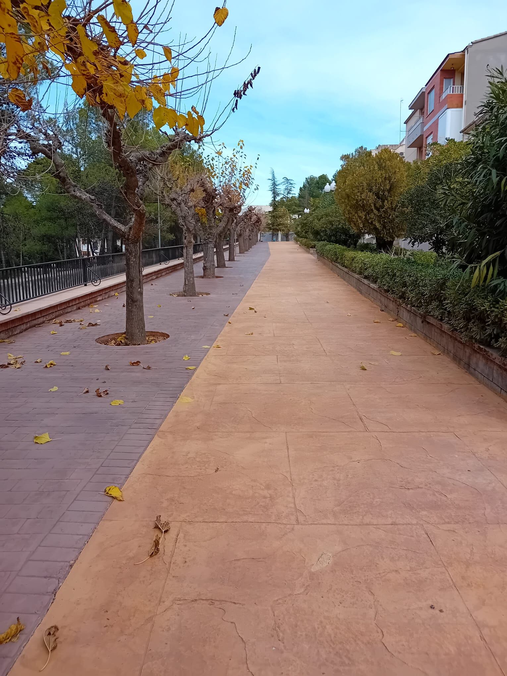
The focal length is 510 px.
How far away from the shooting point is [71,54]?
11.8 ft

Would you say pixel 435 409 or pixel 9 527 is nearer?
pixel 9 527

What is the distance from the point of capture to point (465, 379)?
6016 millimetres

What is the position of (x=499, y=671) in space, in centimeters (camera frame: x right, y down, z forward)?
(97, 131, 199)

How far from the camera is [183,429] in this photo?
4539 mm

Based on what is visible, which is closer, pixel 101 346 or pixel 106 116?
pixel 106 116

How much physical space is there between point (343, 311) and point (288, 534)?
9.08 m

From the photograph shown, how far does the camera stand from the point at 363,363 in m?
6.86

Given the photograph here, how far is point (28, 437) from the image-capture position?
14.1 ft

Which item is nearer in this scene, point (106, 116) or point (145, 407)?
point (145, 407)

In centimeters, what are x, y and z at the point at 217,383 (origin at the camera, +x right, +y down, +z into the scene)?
(-43, 53, 595)

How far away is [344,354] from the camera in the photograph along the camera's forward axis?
24.1ft

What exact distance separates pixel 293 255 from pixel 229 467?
3739 centimetres

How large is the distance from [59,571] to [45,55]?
3.53 metres

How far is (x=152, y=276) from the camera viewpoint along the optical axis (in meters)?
20.6

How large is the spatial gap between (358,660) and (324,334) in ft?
22.9

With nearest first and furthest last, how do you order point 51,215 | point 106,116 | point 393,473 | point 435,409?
point 393,473
point 435,409
point 106,116
point 51,215

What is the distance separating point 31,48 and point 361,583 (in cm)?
347

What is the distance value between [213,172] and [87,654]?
1925 cm

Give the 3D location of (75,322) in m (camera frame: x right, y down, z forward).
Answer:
(-3.68, -0.32, 10.48)

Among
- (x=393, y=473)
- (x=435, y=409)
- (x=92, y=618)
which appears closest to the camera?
(x=92, y=618)

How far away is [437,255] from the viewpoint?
13227mm

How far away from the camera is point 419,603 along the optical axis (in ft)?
7.75
